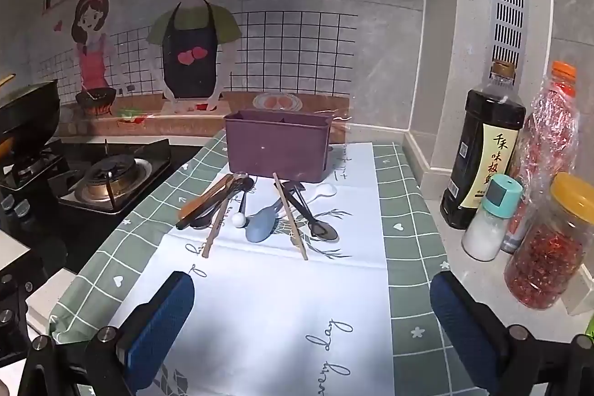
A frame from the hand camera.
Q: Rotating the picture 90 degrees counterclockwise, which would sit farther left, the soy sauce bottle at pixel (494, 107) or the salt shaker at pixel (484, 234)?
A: The soy sauce bottle
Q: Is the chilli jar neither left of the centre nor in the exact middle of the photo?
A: Yes
